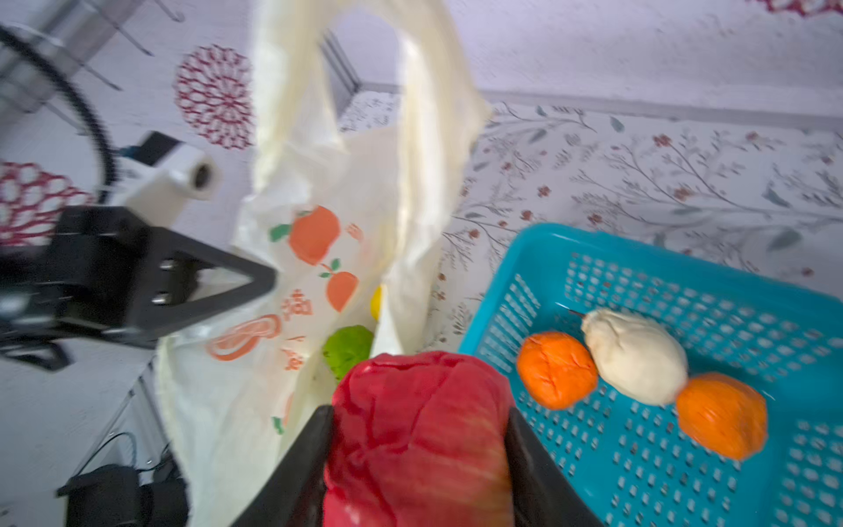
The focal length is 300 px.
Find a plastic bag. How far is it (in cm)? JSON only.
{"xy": [259, 359], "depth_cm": 24.3}
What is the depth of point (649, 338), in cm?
24.3
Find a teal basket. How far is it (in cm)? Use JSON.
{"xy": [756, 330], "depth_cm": 21.7}
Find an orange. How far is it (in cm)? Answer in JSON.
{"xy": [557, 370], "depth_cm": 27.0}
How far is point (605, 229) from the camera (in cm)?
35.6
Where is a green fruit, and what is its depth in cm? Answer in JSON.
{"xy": [347, 348], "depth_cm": 36.4}
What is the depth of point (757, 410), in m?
0.22
